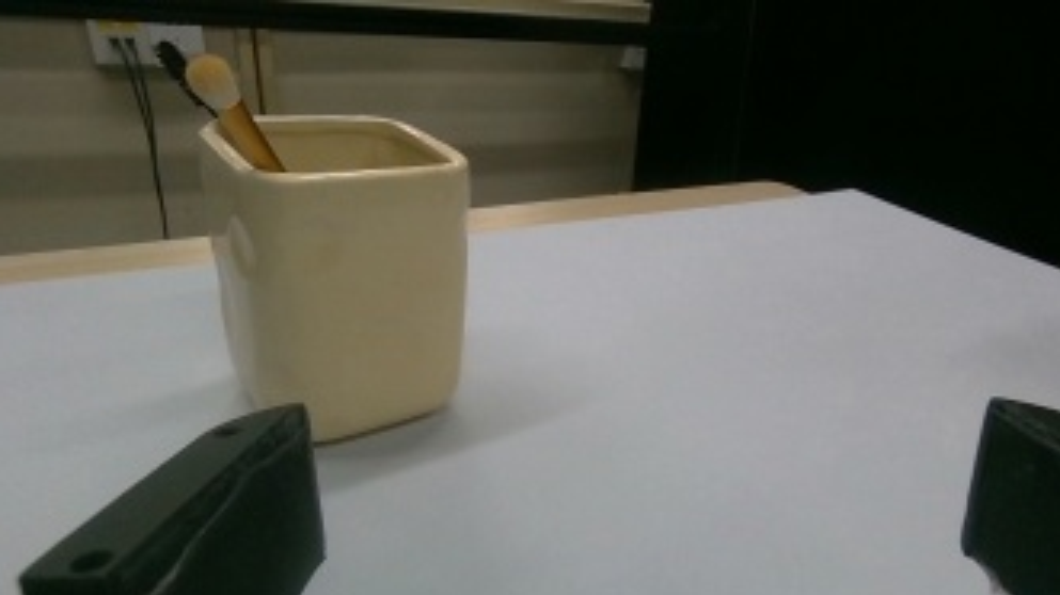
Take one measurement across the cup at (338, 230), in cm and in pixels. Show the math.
True size ≈ 13.2 cm
Edges: (330, 117), (354, 432)
Apparent size = √((354 − 330)² + (432 − 117)²) = 316 px
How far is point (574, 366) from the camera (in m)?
0.357
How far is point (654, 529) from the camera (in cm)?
26.3
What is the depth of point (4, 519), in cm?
23.0
